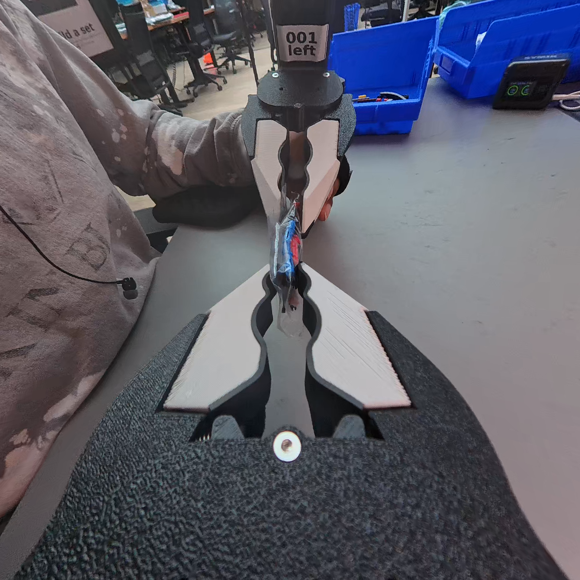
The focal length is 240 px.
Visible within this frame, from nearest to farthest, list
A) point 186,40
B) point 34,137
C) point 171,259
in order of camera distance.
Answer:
point 34,137 < point 171,259 < point 186,40

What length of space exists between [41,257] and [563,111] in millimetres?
689

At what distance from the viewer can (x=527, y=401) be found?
15.7 centimetres

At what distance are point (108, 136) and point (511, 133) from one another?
1.858 feet

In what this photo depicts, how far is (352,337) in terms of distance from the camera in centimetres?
8.5

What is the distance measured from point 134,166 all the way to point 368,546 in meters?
0.45

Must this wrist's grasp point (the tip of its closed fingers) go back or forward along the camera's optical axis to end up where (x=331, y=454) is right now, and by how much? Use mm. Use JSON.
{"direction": "back", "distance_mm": 102}

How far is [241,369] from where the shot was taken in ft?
0.24

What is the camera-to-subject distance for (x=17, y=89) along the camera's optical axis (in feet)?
0.65

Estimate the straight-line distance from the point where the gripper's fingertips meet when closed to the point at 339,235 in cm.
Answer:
15.4

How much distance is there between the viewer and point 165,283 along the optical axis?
28.5 centimetres

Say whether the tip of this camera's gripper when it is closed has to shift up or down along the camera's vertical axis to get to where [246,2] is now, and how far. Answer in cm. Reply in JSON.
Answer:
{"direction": "up", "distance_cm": 485.1}

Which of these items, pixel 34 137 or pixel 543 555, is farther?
pixel 34 137

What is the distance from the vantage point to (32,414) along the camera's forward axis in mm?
184

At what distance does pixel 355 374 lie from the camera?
0.07 m

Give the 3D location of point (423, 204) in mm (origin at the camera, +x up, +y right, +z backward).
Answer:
(104, 162, -296)

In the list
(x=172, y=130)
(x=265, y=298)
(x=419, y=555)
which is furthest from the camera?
(x=172, y=130)

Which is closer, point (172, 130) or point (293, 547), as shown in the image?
point (293, 547)

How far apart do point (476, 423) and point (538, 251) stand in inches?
10.19

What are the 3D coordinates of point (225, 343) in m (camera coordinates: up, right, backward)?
(-0.018, -0.022, -0.082)

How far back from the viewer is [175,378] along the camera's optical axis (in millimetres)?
70

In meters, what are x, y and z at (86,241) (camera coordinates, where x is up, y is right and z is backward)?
(0.044, -0.185, -0.221)

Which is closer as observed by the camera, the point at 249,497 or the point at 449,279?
the point at 249,497

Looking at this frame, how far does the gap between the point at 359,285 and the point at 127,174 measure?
0.37 meters

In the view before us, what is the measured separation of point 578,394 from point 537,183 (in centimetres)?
25.3

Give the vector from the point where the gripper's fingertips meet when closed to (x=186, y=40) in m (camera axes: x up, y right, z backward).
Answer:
(3.475, -1.445, -3.257)

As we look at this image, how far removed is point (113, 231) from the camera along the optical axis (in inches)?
10.07
